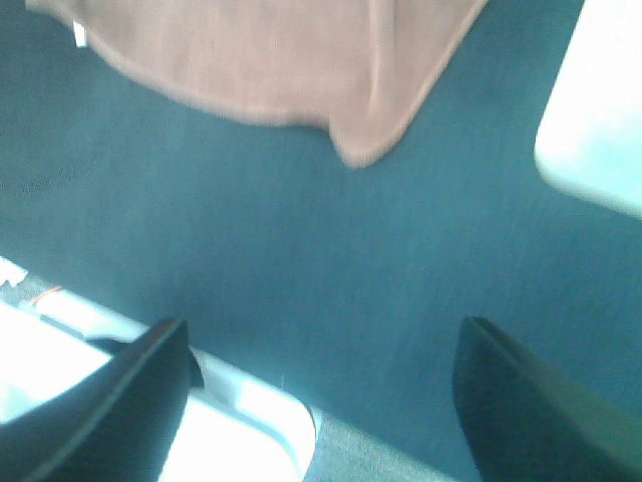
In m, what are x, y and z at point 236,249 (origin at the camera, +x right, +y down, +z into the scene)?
(-0.068, 0.021, 0.401)

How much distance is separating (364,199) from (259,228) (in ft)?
0.28

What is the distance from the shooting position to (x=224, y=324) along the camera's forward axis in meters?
0.40

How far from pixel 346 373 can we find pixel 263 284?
0.09 meters

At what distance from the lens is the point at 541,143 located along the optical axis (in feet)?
1.25

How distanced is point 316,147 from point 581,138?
0.19m

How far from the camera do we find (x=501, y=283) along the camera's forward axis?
377mm

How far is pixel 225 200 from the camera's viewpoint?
40.5 cm

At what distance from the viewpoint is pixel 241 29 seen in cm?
41.2

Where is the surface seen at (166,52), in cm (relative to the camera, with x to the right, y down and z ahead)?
(-12.8, -14.1, 41.7)

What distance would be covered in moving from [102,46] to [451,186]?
308mm

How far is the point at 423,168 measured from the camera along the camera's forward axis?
0.39 meters

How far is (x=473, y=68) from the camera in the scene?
0.39 metres

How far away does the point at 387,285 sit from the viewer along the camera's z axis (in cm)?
38.5

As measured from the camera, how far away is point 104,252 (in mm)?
411

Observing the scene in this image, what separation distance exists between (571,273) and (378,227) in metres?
0.14

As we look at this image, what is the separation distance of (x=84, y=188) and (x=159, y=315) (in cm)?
12.4

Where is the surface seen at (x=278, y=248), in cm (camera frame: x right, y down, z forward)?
(-3.4, 2.0, 39.8)
